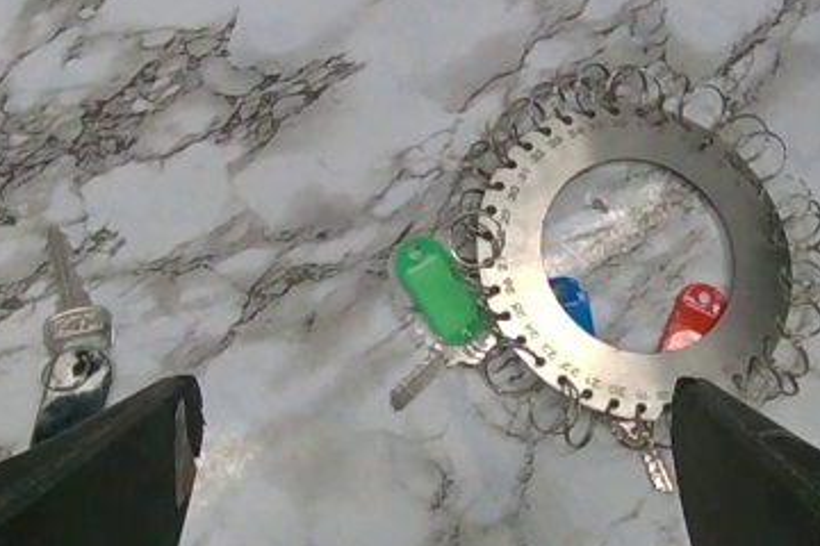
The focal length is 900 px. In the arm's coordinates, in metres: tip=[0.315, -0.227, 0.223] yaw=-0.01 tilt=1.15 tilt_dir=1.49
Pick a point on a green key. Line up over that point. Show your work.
Green key: pixel (427, 271)
Spot straight below the gripper: (371, 477)
Offset right in the picture ≈ 0.020 m
Offset up in the picture ≈ 0.082 m
Picture right, in the arm's axes = (cos(yaw), sin(yaw)) = (cos(-0.01), sin(-0.01)) = (1.000, -0.010)
Picture up, in the arm's axes = (-sin(yaw), cos(yaw)) = (0.010, 1.000)
Move = offset right × picture right + offset up × picture up = 0.020 × (1.000, -0.010) + 0.082 × (0.010, 1.000) = (0.021, 0.082) m
Target = tip + move = (0.315, -0.227) + (0.021, 0.082) = (0.336, -0.145) m
Length of the move = √(0.021² + 0.082²) = 0.085 m
Lined up before the move (within 0.02 m)? 0.085 ≥ 0.02, so no
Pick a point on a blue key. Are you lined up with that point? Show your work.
Blue key: pixel (568, 290)
Spot straight below the gripper: (371, 477)
Offset right in the picture ≈ 0.078 m
Offset up in the picture ≈ 0.076 m
Picture right, in the arm's axes = (cos(yaw), sin(yaw)) = (cos(-0.01), sin(-0.01)) = (1.000, -0.010)
Picture up, in the arm's axes = (-sin(yaw), cos(yaw)) = (0.010, 1.000)
Move = offset right × picture right + offset up × picture up = 0.078 × (1.000, -0.010) + 0.076 × (0.010, 1.000) = (0.079, 0.075) m
Target = tip + move = (0.315, -0.227) + (0.079, 0.075) = (0.394, -0.152) m
Length of the move = √(0.079² + 0.075²) = 0.109 m
Lined up (within 0.02 m)? 0.109 ≥ 0.02, so no
